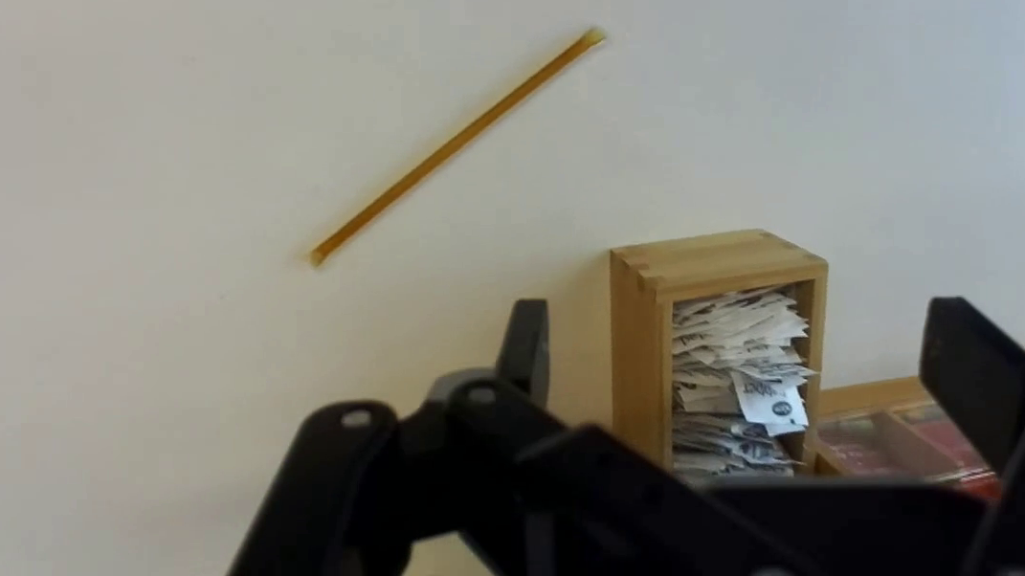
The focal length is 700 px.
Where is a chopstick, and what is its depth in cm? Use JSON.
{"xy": [456, 146], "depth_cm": 31.7}
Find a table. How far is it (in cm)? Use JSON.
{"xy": [229, 60], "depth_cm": 28.0}
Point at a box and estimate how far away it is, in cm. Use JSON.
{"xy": [713, 260], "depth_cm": 33.9}
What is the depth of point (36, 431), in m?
0.295
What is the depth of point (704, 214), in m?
0.371
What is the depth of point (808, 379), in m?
0.347
